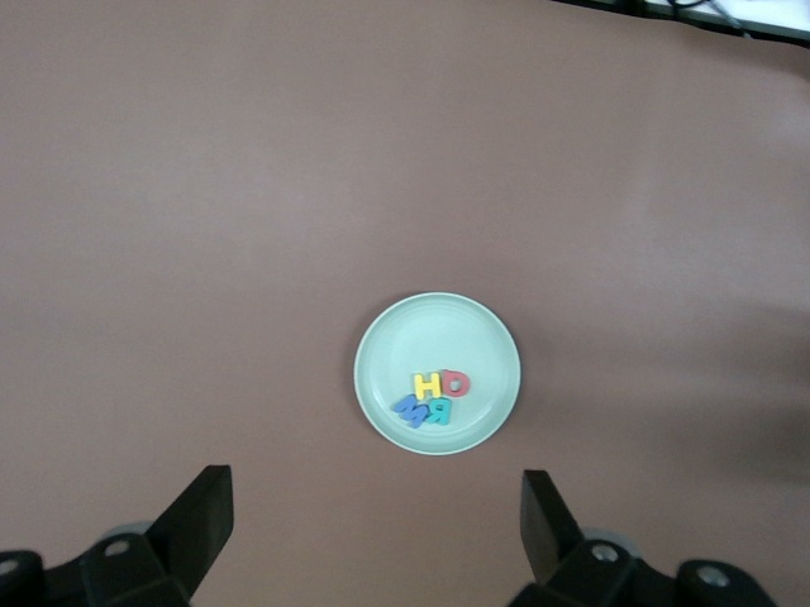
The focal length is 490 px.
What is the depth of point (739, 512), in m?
0.64
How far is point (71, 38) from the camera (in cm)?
57.6
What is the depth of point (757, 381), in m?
0.63
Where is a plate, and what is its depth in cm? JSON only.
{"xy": [437, 363], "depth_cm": 61.3}
